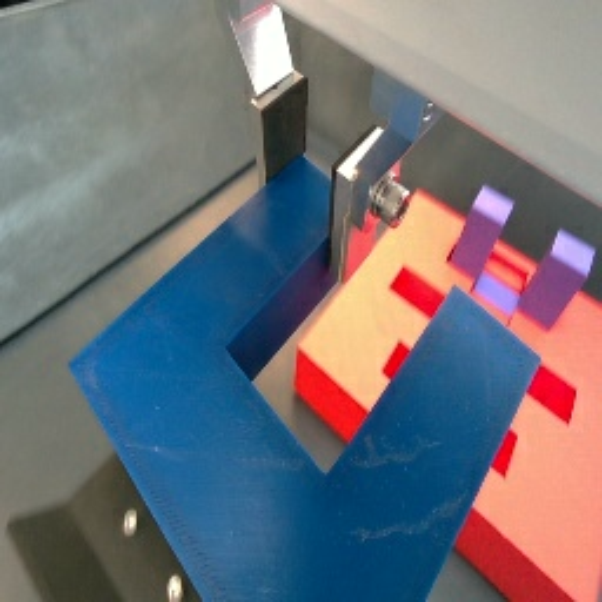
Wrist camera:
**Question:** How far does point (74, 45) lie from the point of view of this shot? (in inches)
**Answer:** approximately 15.6 inches

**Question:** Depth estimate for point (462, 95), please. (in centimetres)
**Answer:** approximately 6.5 centimetres

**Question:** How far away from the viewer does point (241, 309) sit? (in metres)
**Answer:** approximately 0.125 metres

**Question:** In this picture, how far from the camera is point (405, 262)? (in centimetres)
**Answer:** approximately 36.8 centimetres

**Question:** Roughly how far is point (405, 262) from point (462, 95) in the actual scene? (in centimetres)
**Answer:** approximately 31.4 centimetres

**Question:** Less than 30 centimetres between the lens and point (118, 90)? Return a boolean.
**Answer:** false

